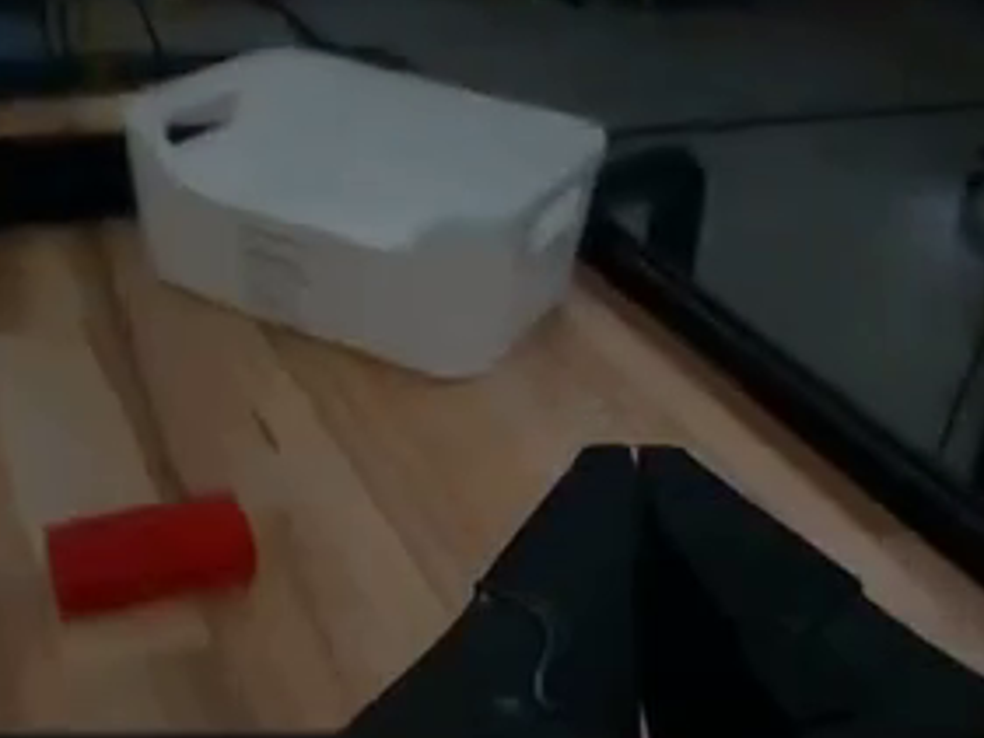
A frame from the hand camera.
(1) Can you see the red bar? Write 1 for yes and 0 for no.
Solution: 1
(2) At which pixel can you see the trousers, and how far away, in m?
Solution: Not found.
